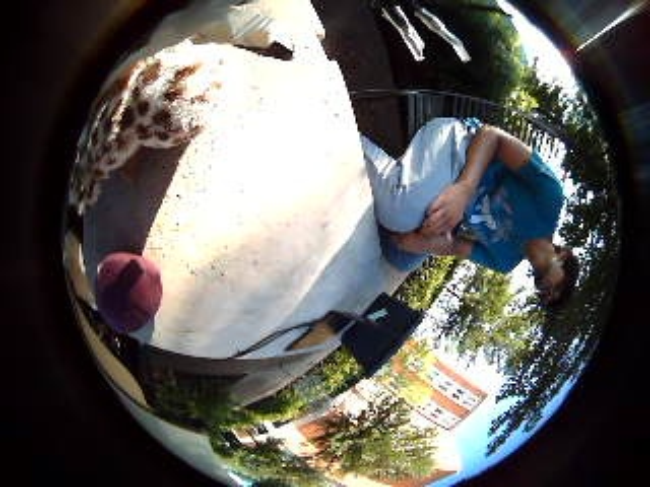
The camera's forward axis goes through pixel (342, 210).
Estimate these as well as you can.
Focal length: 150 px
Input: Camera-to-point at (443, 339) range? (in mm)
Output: Roughly 3641 millimetres from the viewpoint.
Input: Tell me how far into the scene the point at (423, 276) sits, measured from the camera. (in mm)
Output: Roughly 4006 millimetres from the viewpoint.
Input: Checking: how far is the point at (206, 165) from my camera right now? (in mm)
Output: Roughly 115 millimetres from the viewpoint.
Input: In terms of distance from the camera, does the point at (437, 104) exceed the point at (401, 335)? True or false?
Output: false
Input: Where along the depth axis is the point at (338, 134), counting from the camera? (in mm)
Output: Close to 206 millimetres.
